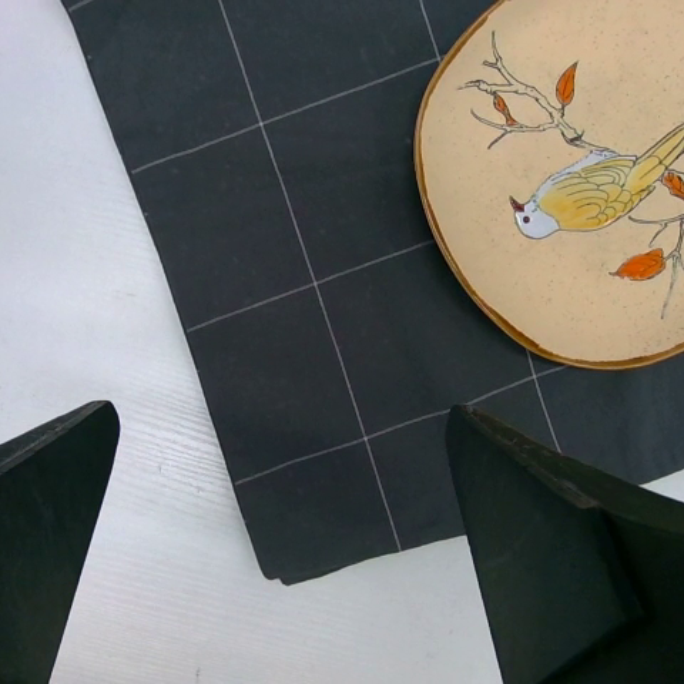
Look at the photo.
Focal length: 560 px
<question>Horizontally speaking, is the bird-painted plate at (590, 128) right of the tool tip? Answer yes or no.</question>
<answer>Yes.</answer>
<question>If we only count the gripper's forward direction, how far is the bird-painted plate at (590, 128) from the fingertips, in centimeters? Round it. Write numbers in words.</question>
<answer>Nineteen centimetres.</answer>
